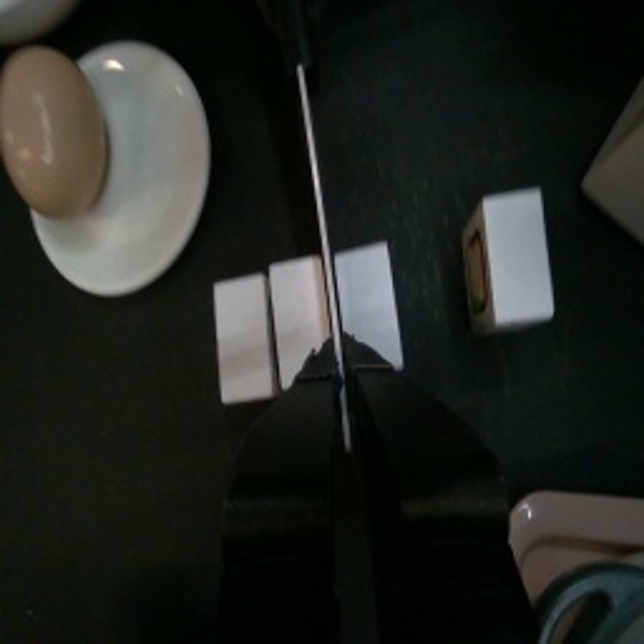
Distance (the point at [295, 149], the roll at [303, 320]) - 0.087 m
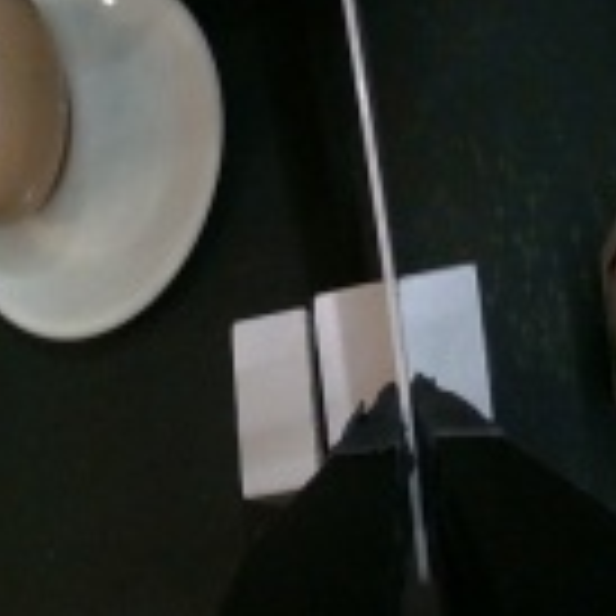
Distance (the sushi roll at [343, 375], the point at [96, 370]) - 0.108 m
